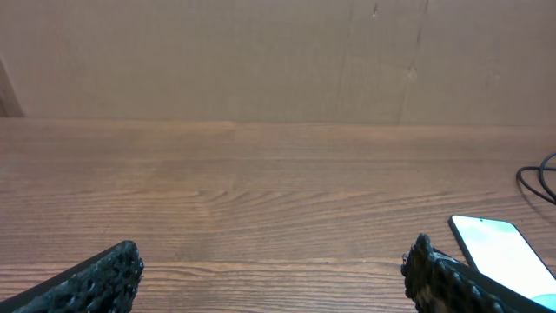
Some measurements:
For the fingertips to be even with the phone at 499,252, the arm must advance 16 cm.
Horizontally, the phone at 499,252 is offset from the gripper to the right.
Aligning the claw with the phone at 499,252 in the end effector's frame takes 25 cm to the right and 16 cm down.
